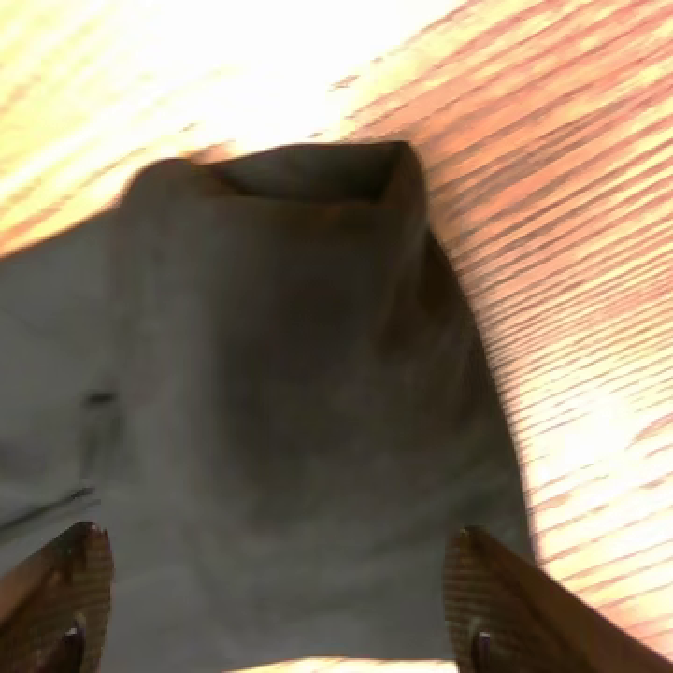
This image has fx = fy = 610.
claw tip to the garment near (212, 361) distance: 98 mm
